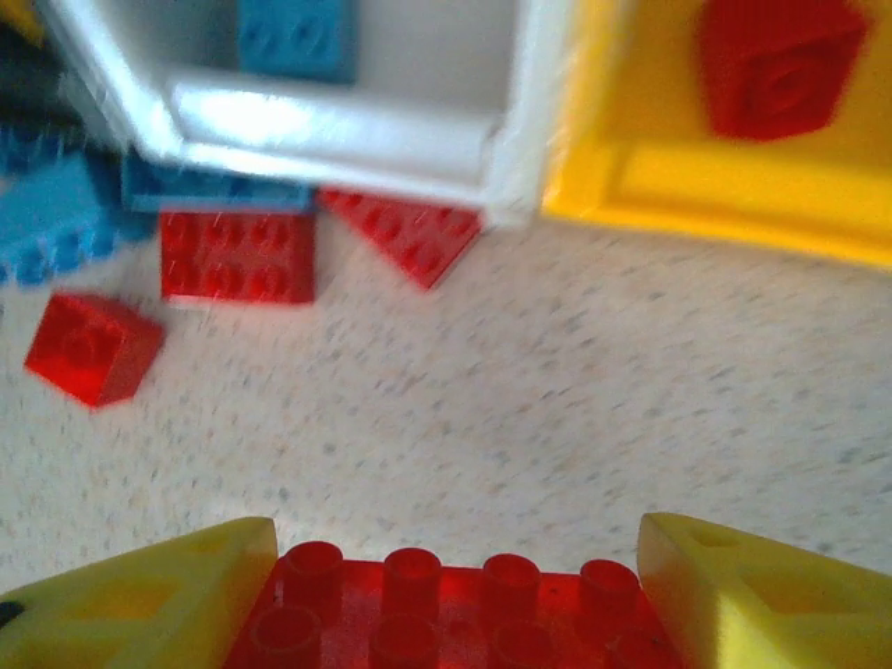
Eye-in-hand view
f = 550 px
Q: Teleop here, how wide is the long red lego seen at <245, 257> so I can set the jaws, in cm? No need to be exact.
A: 3 centimetres wide.
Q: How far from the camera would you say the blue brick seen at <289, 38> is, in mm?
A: Somewhere near 162 millimetres.
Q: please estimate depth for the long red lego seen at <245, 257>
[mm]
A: That's 177 millimetres.
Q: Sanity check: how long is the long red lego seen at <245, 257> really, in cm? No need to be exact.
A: I'd say 5 centimetres.
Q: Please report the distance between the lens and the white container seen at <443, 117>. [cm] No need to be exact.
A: Around 14 centimetres.
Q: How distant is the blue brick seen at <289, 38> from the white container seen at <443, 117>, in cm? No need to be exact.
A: I get 6 centimetres.
